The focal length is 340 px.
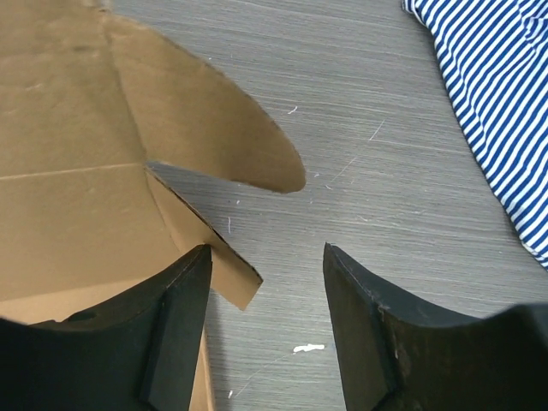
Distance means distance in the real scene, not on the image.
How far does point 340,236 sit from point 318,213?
3.3cm

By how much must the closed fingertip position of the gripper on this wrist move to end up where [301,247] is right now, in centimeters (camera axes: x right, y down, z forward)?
(3.6, 2.2, 20.0)

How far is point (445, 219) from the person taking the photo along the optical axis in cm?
36.1

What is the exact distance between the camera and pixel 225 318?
1.119 feet

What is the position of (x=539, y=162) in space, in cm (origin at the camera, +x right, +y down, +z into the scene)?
(28.3, -4.9, 34.7)

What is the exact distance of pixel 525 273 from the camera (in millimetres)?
365

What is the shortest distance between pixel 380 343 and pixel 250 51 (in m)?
0.34

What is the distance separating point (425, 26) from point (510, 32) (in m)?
0.09

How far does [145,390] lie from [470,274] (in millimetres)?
379

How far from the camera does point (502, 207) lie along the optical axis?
0.37 m

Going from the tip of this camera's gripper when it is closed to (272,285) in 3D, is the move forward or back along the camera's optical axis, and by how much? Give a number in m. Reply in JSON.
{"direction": "forward", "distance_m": 0.196}

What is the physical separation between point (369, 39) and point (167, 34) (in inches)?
8.46

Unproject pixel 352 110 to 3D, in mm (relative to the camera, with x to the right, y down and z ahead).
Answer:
(88, -105, 358)

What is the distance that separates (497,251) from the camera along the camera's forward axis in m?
0.36

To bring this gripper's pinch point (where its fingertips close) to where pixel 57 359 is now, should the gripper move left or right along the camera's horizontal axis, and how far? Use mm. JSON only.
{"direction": "left", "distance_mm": 29}

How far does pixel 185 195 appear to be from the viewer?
342mm

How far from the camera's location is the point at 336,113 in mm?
356

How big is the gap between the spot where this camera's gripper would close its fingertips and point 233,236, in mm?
198

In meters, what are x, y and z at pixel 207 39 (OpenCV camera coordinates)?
(-0.064, -0.177, 0.349)

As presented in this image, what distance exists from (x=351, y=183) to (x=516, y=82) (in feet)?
0.68

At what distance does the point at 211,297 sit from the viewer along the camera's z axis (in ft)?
1.12

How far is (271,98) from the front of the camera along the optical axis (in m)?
0.35
